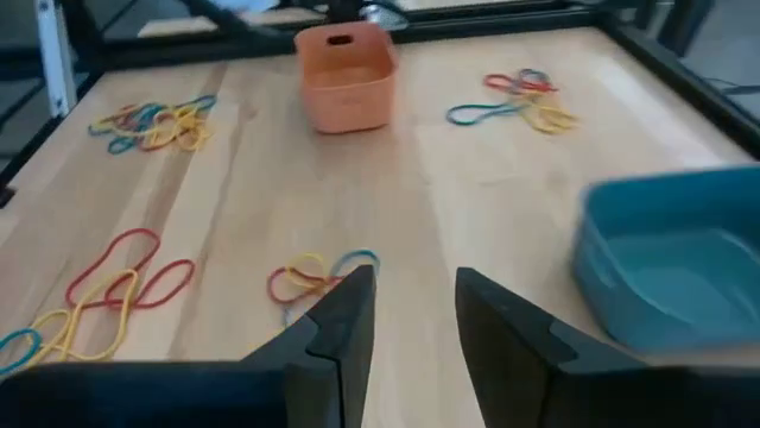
[request] Give the fingertip-relative position of the orange basket at 347,54, gripper frame. Measure in centimeters.
[reply] left 5.4; up 7.9; forward 43.1
[request] What's the left-right separation from the fingertips to the teal basket at 666,257? Measure in centimeters.
[reply] right 19.9
[request] Is the gripper going to be short of the teal basket at 666,257 even after moving 35 cm in the direction it points? Answer yes or no.
[reply] no
